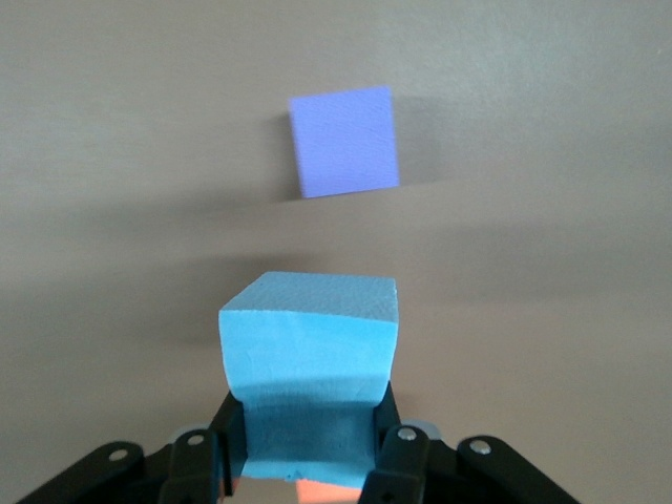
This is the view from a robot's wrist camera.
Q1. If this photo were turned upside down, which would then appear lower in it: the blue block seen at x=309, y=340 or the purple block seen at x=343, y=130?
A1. the purple block

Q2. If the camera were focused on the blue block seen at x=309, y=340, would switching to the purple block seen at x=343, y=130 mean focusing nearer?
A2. no

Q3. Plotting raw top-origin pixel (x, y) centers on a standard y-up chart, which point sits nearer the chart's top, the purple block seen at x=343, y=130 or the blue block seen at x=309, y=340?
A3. the blue block

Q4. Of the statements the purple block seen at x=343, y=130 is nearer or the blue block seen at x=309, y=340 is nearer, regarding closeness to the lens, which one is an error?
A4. the purple block is nearer

